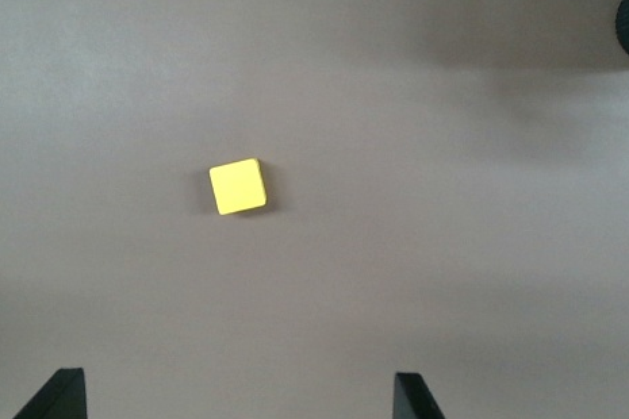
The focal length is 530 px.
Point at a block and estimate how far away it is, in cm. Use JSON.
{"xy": [237, 187], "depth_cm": 53.9}
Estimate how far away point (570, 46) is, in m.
0.564
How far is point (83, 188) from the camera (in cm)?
59.6
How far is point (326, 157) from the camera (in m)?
0.583
